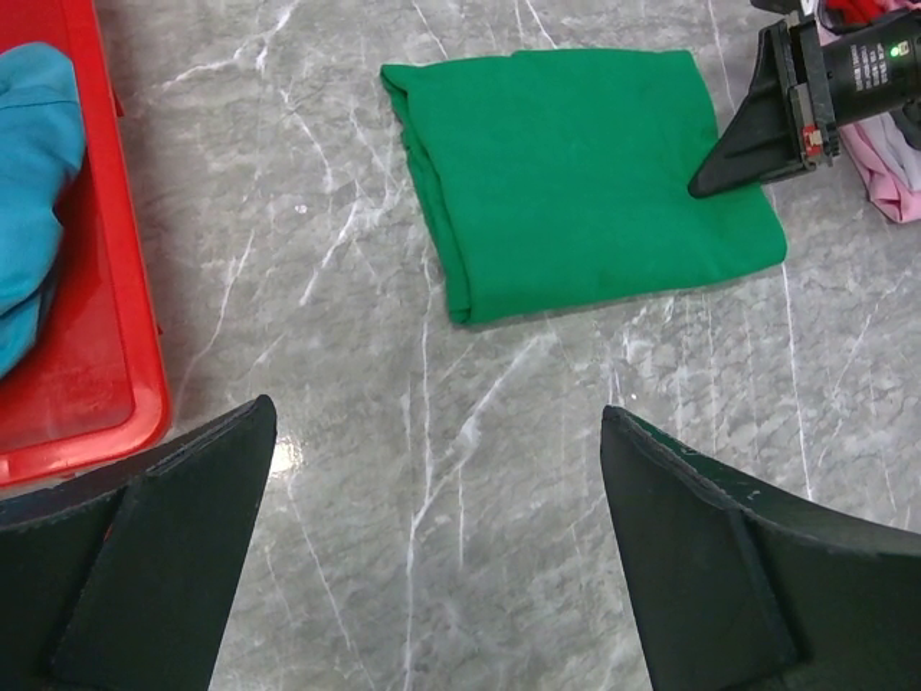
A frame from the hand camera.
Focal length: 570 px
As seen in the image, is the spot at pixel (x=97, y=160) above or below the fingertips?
above

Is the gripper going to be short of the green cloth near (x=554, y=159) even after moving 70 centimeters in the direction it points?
no

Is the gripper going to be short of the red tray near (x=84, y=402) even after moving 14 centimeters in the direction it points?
no

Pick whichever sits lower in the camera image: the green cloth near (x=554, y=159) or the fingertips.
the fingertips

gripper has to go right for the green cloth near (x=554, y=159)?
yes

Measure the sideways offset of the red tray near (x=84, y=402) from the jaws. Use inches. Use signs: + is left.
+7.7

